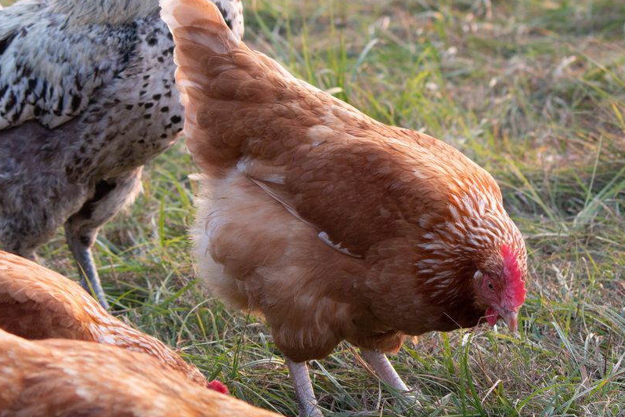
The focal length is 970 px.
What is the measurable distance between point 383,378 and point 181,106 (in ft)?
4.07

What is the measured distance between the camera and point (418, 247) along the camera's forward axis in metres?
3.00

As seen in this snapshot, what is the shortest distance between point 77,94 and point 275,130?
2.93 ft

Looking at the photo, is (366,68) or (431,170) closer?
(431,170)

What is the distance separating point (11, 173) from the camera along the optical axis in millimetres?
3786

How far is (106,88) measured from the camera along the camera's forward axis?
143 inches

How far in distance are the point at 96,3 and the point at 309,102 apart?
3.41 ft

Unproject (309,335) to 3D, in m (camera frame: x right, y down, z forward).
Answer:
(-0.01, 0.40, 3.11)

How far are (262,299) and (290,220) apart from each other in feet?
0.90

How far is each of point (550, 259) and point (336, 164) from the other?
1.18 meters

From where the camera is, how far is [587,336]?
11.1 feet

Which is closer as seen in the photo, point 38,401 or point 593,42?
point 38,401

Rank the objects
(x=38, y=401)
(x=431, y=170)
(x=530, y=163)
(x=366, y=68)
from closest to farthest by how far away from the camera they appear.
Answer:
(x=38, y=401) < (x=431, y=170) < (x=530, y=163) < (x=366, y=68)

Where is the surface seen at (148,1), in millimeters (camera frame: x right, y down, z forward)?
(-638, -802, 3723)

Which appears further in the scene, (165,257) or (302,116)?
(165,257)

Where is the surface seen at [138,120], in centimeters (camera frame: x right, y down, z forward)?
(-65, -33, 362)

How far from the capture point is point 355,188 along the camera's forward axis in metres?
3.08

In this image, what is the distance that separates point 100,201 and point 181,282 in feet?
1.60

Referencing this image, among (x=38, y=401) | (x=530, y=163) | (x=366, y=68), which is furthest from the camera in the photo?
(x=366, y=68)

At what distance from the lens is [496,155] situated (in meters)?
4.37

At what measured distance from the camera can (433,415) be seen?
315 centimetres

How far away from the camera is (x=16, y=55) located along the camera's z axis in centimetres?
382

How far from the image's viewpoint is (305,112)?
3296mm
